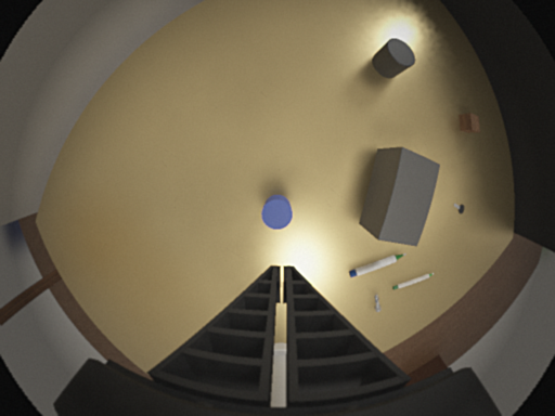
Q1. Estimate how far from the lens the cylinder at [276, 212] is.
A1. The cylinder at [276, 212] sits about 24.5 centimeters away.

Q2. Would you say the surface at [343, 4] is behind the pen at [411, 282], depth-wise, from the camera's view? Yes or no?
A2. no

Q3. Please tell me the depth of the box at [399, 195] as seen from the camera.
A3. The camera is 20.6 centimeters from the box at [399, 195].

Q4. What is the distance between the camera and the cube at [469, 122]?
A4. 21.0 centimeters or so.

